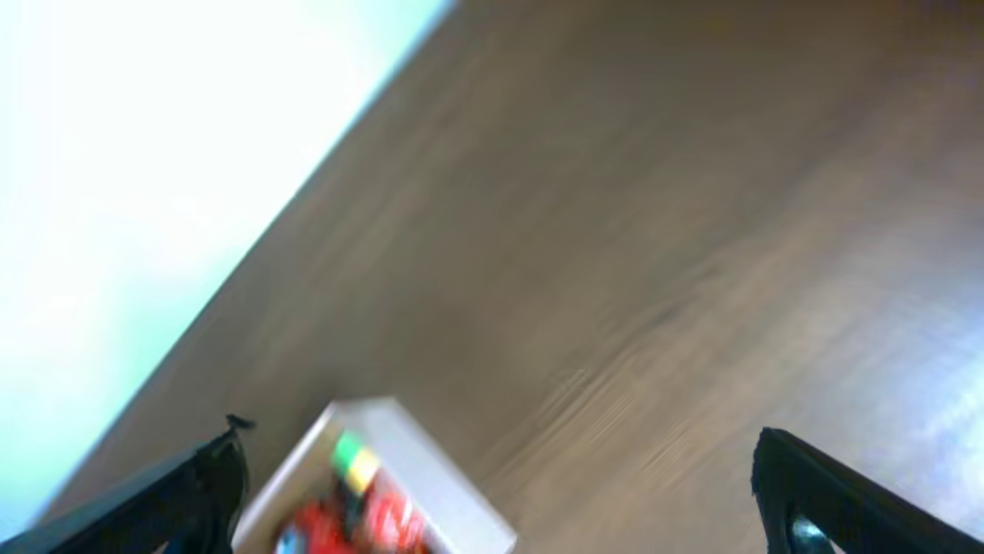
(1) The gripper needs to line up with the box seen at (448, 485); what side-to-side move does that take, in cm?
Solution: The TCP must translate sideways to align with the box seen at (448, 485), by 3.7 centimeters left.
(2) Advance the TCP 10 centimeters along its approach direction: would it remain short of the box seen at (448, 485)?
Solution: yes
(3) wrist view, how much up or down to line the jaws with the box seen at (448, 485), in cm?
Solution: Looking through the wrist camera, the vertical separation between the gripper's forward line and the box seen at (448, 485) is 28.6 centimeters down.
